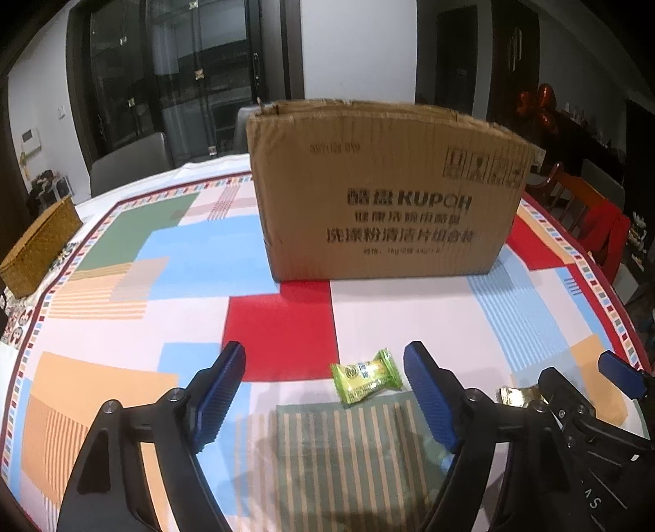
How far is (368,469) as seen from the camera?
0.407ft

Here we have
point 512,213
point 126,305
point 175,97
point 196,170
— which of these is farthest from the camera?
point 175,97

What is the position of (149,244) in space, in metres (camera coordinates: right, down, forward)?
(-0.259, -0.049, 0.304)

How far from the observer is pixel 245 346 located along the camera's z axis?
19.2cm

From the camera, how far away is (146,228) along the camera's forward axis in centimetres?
34.0

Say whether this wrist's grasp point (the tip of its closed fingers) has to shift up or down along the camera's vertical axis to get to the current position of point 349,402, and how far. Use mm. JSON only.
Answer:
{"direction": "down", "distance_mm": 48}

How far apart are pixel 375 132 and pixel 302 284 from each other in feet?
0.488

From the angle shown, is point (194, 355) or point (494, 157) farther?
point (194, 355)

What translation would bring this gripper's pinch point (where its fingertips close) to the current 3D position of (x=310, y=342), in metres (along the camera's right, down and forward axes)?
(-0.011, 0.016, 0.064)

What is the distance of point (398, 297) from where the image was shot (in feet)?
0.732

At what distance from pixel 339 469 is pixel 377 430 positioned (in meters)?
0.037

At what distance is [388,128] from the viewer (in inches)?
5.37

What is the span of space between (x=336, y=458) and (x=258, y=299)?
151mm

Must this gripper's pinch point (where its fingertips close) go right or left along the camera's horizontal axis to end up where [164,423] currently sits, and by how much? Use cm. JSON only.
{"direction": "left", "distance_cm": 4.8}

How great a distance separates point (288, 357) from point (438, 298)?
5.70 inches

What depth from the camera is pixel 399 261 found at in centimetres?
21.9

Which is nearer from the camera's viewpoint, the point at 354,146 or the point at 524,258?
the point at 354,146

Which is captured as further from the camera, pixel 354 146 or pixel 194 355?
pixel 194 355

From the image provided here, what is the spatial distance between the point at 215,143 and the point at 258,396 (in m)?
1.554

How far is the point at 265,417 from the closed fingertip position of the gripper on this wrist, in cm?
7.6

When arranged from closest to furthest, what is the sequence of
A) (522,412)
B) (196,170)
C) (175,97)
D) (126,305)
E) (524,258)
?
(522,412) → (126,305) → (524,258) → (196,170) → (175,97)

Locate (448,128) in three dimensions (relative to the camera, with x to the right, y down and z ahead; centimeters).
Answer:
(8.3, -10.1, 13.2)

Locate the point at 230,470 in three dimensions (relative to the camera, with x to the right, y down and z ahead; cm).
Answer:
(-6.2, 12.7, 12.2)

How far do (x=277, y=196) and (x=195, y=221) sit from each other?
0.232 metres

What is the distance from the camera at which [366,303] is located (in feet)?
0.720

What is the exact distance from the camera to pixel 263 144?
143mm

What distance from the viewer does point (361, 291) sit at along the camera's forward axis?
0.753 ft
